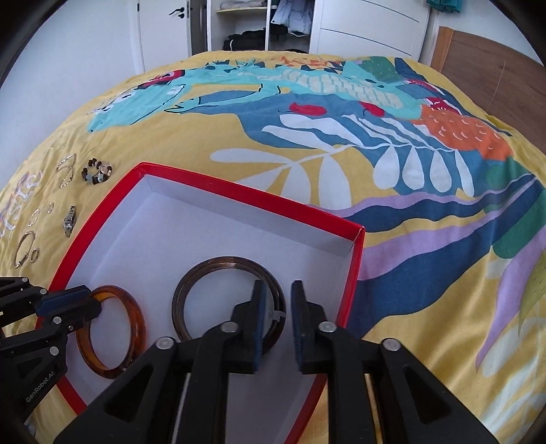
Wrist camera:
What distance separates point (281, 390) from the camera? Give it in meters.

0.102 meters

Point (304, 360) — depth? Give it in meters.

0.061 meters

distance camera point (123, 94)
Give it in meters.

0.465 meters

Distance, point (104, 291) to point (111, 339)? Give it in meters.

0.039 meters

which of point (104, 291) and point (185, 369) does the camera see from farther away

point (104, 291)

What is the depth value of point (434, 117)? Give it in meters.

0.322 meters

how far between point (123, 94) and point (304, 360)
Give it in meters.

0.868 meters

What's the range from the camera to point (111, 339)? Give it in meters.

0.107 meters

